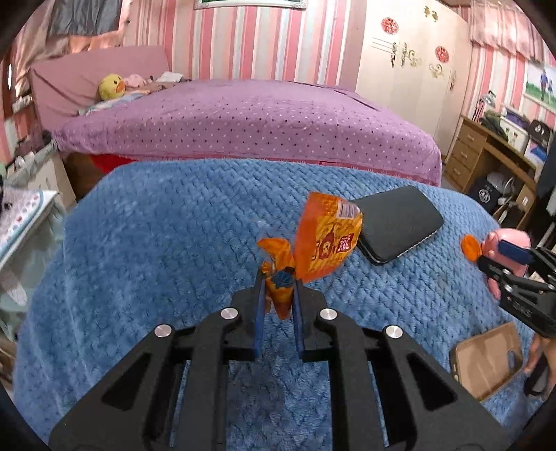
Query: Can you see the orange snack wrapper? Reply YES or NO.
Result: YES.
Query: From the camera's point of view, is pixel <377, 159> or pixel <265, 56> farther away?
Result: Pixel <265, 56>.
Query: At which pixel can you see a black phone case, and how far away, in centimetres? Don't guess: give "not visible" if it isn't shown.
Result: <400, 226>, 21.3 cm
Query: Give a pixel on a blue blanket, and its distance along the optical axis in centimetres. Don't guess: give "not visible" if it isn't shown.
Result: <167, 243>, 17.9 cm
